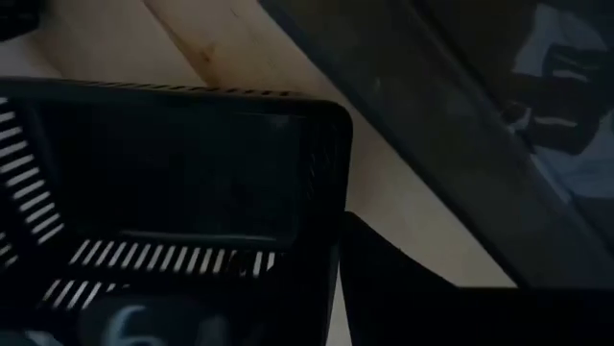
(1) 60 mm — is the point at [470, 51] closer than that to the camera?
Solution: no
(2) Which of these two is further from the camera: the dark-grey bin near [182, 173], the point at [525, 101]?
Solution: Probably the dark-grey bin near [182, 173].
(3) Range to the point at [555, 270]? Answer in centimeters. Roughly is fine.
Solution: 15 cm, roughly.
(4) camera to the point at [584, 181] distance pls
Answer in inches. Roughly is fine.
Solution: 5 in, roughly.
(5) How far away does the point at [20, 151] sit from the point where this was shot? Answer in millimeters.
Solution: Approximately 163 mm.
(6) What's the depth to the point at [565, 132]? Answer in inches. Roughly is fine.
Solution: I'd say 5 in.
